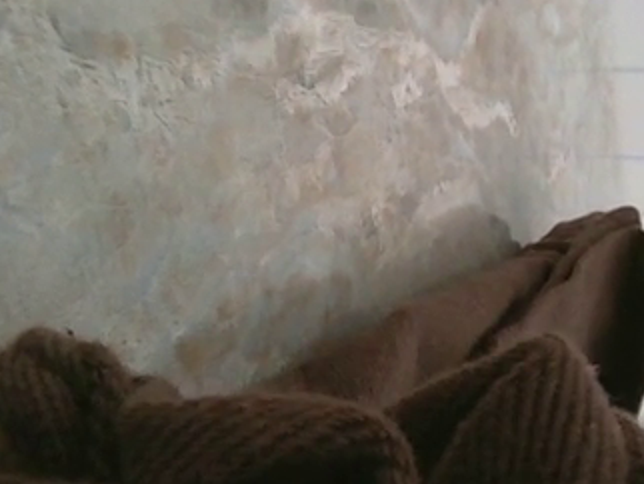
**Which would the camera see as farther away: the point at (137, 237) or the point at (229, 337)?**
The point at (229, 337).

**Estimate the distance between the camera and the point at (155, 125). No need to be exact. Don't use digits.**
One hundred seventeen millimetres.

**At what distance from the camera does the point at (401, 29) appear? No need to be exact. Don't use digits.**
One hundred ninety-three millimetres.

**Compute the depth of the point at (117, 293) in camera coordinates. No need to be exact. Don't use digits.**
One hundred thirteen millimetres.

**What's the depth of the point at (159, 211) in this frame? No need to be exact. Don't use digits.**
One hundred nineteen millimetres.

